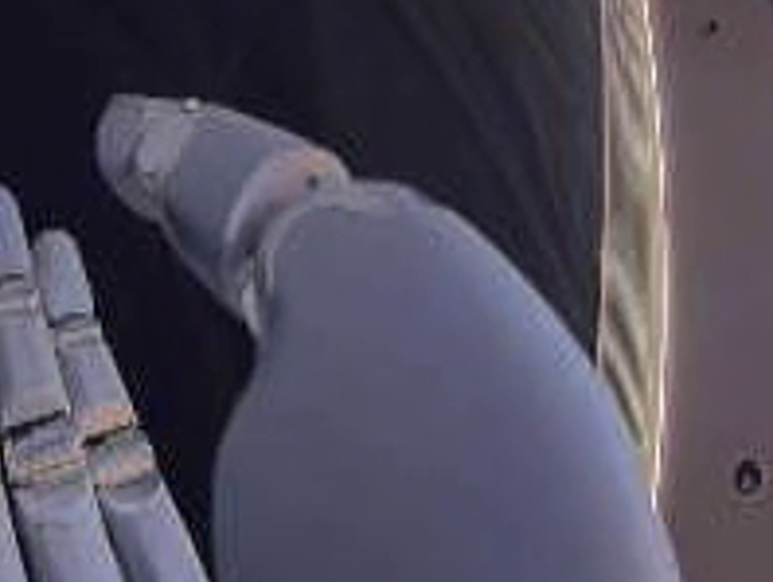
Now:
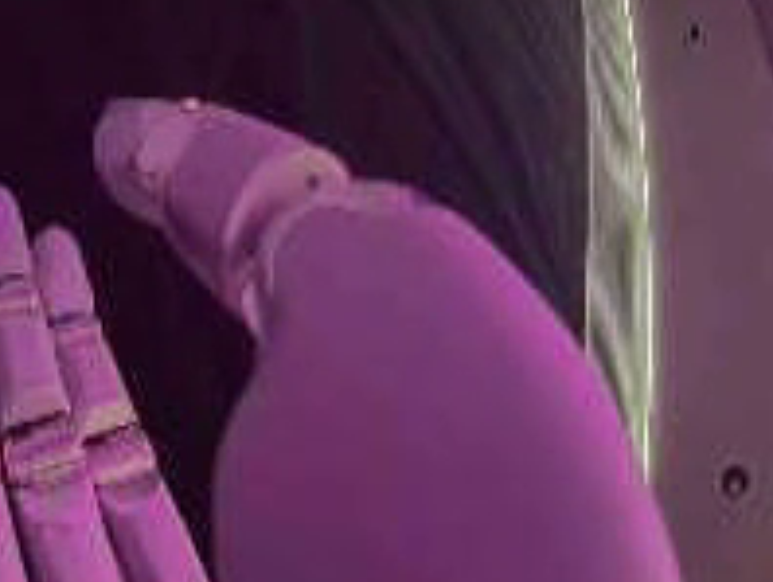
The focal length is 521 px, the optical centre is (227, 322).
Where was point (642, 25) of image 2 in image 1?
[659, 18]
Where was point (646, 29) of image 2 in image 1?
[663, 22]
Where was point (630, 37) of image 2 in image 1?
[647, 30]
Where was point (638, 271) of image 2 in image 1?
[654, 268]
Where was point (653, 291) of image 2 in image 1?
[670, 288]
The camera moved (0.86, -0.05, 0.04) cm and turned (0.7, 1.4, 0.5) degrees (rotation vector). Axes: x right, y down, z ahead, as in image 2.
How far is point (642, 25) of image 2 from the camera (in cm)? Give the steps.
Same point in image 1: (659, 18)
Lens distortion: too large to triangulate
Depth by eye ~ 155.4 cm
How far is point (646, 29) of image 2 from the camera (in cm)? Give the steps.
Same point in image 1: (663, 22)
Lens distortion: too large to triangulate
Depth by eye ~ 153.9 cm
